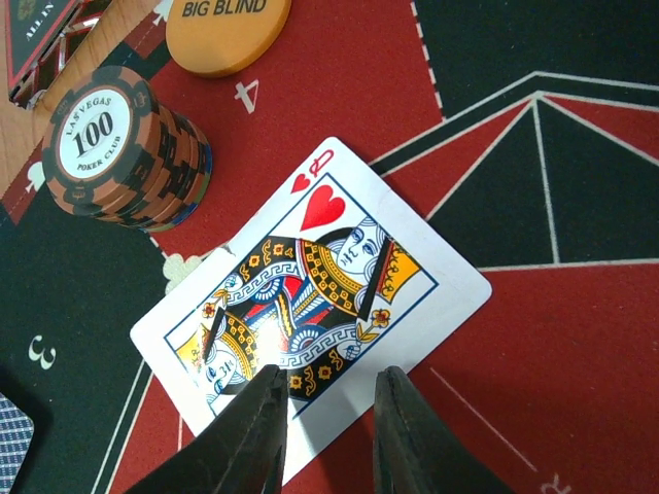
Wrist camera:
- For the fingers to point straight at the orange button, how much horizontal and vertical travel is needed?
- 4.1 centimeters to the left / 7.3 centimeters up.
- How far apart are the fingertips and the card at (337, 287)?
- Around 2.4 centimeters.
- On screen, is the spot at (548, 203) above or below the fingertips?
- Above.
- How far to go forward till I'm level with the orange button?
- Around 8.2 centimeters.
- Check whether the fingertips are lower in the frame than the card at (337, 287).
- Yes.
